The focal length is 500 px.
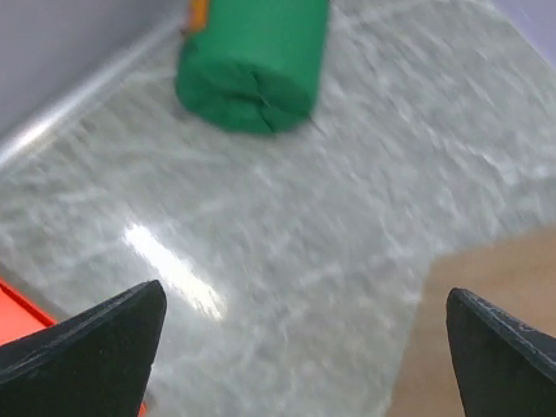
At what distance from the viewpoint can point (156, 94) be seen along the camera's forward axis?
449 millimetres

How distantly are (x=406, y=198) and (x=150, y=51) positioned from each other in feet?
0.88

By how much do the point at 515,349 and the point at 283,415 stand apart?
349mm

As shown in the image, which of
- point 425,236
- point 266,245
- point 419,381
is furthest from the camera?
point 425,236

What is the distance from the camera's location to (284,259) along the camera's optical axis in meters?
0.44

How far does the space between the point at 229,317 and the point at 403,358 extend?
0.16 meters

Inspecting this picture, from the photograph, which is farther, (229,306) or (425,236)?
(425,236)

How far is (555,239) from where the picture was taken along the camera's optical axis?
31.4cm

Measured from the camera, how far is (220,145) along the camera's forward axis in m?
0.45

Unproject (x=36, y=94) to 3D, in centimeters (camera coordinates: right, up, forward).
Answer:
(-19.2, 9.1, 42.5)

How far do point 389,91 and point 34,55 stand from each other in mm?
313

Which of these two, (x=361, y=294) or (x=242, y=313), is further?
(x=361, y=294)

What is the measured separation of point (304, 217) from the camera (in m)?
0.45

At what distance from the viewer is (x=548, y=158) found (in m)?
0.53

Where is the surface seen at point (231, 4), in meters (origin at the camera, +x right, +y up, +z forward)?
(-0.032, 0.145, 0.371)

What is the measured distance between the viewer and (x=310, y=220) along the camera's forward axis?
1.485 ft

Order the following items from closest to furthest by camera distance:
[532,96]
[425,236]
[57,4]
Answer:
[57,4]
[425,236]
[532,96]

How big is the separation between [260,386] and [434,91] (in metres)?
0.34

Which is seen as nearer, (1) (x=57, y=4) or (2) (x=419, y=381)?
(1) (x=57, y=4)

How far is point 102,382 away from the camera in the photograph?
0.11 meters

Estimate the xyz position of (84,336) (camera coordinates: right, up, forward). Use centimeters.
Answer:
(-3.9, -2.6, 10.4)

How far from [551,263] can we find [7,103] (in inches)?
16.13

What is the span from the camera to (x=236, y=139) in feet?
1.50
